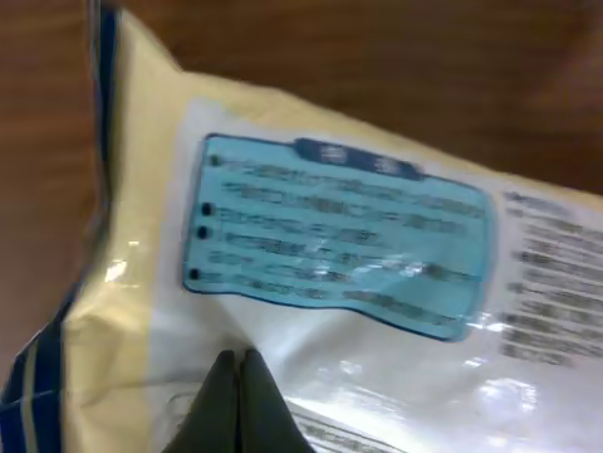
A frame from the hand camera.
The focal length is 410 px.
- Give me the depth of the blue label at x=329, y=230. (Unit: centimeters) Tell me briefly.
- The depth of the blue label at x=329, y=230 is 9.0 cm.
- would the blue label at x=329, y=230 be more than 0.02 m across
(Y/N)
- Y
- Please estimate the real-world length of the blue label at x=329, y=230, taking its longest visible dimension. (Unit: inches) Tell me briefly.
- Physically, the blue label at x=329, y=230 is about 2.7 in in length.
